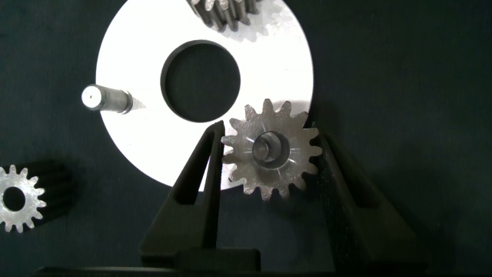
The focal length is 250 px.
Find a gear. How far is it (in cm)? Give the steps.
Pixel: (270, 153)
Endpoints: (229, 163), (316, 135)
Size in pixels = sqrt((316 - 229)^2 + (163 - 135)^2) = 91 px
Real size: about 3.8 cm
Depth = focal length * real size / size in pixels = 250 * 3.8 / 91 = 10.4 cm
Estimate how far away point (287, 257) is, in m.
0.162
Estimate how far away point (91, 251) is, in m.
0.174
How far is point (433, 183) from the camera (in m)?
0.152
